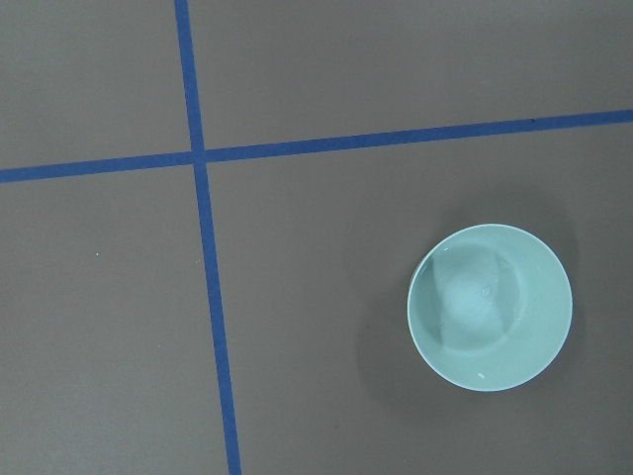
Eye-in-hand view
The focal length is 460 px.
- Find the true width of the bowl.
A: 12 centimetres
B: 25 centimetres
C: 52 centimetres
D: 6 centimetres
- A
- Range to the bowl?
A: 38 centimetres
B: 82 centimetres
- A
